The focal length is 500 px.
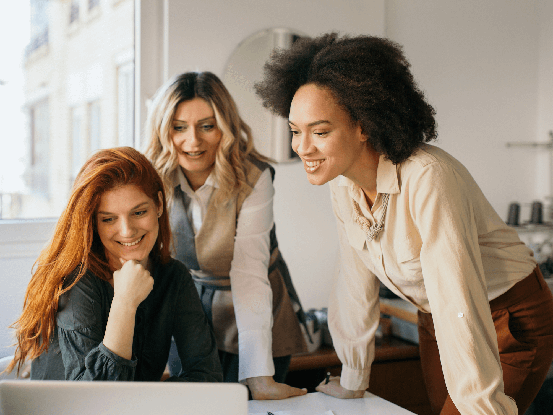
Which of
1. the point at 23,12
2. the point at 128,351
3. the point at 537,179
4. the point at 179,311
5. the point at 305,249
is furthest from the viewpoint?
the point at 537,179

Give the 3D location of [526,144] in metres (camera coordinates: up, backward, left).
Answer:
(0.42, -3.40, -1.68)

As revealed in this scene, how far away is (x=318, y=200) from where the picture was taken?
113 inches

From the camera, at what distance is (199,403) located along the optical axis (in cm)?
78

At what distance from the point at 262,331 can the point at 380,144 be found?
0.63m

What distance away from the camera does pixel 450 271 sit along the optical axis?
1.04 metres

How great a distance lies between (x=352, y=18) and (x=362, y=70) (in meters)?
1.87

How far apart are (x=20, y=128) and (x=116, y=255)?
1449 millimetres

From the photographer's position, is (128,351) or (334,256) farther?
(334,256)

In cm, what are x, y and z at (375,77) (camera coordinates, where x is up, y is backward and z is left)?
(29, -114, -22)

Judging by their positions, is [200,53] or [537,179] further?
[537,179]

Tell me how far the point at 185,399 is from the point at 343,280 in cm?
78

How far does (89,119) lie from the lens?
2.55 meters

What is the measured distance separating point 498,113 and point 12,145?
2.91m

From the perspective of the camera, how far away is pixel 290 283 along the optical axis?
181cm

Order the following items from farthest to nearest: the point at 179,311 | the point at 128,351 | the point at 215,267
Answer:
the point at 215,267, the point at 179,311, the point at 128,351

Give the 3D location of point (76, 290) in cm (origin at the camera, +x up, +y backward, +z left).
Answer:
(-20, -119, 47)

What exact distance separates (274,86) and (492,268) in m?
0.75

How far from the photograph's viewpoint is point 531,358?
1.29 meters

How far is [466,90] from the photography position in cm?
323

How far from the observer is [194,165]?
1545 mm

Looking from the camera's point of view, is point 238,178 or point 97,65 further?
point 97,65

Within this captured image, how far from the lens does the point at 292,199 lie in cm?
281
